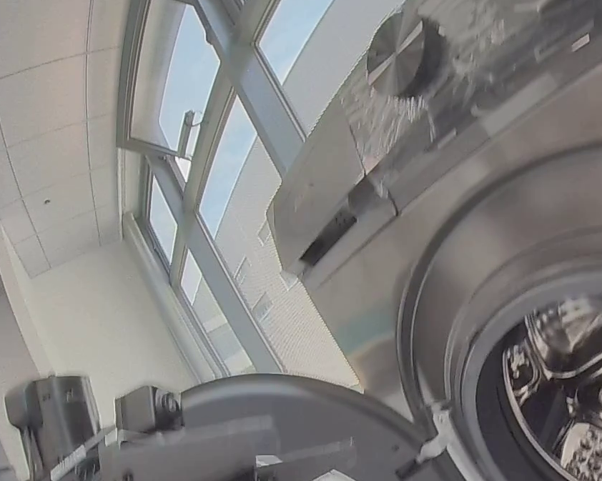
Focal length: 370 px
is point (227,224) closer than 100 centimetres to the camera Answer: no
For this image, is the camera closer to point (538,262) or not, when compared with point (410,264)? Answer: yes
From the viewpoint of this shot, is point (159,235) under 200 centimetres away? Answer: no
